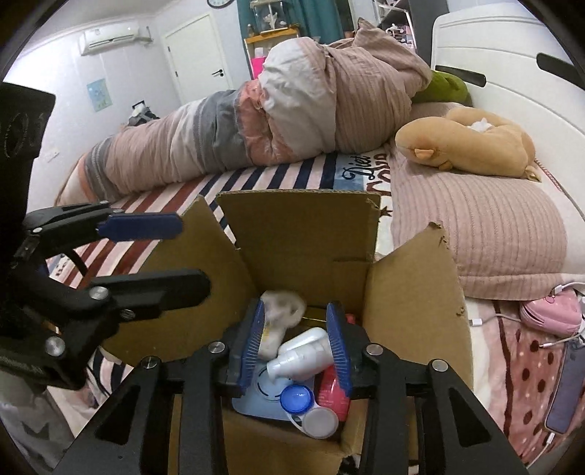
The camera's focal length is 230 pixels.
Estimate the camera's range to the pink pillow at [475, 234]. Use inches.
8.1 in
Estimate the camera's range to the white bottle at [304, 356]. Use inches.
6.8 in
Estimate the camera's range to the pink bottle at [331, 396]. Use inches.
6.6 in
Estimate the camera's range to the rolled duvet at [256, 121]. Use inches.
20.5 in
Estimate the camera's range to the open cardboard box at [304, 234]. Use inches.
7.3 in
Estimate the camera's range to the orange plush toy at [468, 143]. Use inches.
10.3 in
